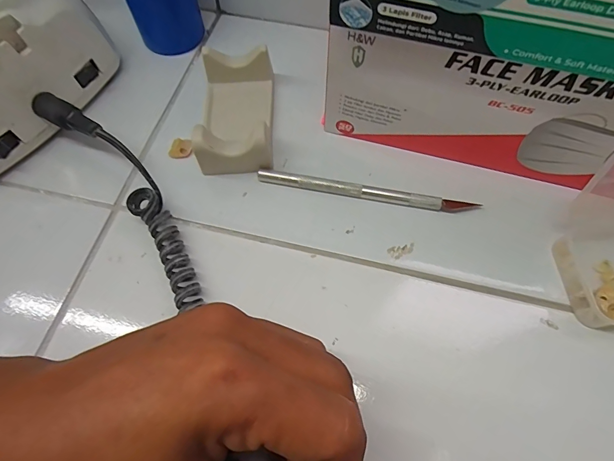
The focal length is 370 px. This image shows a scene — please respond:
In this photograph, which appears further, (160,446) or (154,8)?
(154,8)

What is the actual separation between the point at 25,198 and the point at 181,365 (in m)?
0.192

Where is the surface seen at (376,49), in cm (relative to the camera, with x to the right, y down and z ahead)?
(3.9, -10.2, 21.0)

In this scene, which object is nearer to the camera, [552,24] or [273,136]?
[552,24]

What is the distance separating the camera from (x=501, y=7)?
0.147 meters

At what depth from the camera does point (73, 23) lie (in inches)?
9.30

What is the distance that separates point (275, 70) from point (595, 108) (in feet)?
0.673

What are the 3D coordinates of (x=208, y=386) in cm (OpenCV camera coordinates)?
(-3.0, 4.7, 11.3)

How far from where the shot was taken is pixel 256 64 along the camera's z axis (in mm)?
258

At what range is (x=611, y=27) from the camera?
141 mm

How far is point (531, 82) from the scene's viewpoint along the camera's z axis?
0.181m

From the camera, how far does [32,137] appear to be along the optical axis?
23.8cm

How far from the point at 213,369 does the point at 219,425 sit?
0.64 inches

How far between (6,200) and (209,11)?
0.678 feet

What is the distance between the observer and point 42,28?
22.0 centimetres

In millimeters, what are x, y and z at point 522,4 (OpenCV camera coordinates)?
(83, -87, 144)

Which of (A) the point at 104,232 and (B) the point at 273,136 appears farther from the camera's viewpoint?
(B) the point at 273,136

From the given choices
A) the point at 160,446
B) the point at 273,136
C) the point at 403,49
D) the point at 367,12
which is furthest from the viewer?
the point at 273,136

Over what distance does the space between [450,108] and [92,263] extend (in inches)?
9.56

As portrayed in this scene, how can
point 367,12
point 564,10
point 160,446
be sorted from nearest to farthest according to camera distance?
1. point 160,446
2. point 564,10
3. point 367,12

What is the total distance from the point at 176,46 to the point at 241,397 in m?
0.279

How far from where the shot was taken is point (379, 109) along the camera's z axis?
226 millimetres

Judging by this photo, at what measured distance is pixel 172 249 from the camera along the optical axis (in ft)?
0.689
